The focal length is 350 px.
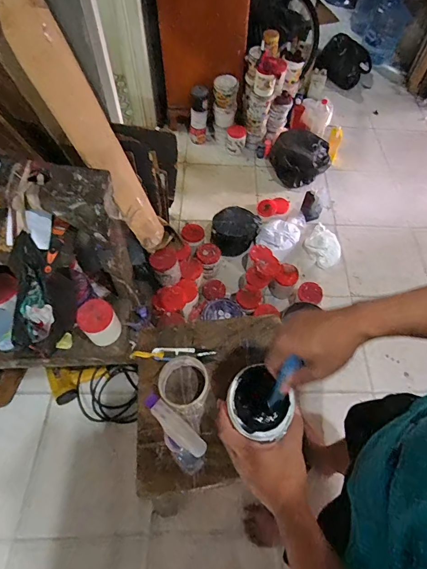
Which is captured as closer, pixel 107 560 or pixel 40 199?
pixel 40 199

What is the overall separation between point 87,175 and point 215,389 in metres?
0.570

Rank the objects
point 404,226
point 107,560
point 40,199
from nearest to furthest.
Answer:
point 40,199 < point 107,560 < point 404,226

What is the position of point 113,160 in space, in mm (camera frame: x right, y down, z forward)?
(-316, -396, 1085)

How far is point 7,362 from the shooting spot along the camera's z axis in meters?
1.248

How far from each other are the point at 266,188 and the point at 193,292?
81.9 cm

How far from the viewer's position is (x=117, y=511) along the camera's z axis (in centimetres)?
128.4

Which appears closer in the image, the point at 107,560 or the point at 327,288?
the point at 107,560

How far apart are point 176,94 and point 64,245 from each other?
144.5 centimetres

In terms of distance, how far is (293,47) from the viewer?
2.196m

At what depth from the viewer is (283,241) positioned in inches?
64.96

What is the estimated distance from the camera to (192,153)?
79.76 inches

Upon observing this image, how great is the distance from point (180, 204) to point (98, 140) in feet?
2.637

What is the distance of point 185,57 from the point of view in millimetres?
1726

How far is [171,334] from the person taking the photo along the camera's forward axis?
0.747 meters

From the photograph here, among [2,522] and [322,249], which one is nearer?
[2,522]

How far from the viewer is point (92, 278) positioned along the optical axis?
4.380 feet

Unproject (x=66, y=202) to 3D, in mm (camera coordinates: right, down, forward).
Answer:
(-336, -195, 813)

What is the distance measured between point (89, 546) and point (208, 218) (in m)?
1.318

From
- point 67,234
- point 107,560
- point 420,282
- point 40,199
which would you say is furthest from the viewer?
point 420,282

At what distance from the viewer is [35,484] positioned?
4.380 feet

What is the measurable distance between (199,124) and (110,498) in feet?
5.860

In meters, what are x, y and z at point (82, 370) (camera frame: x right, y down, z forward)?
(-0.483, 0.305, 1.414)
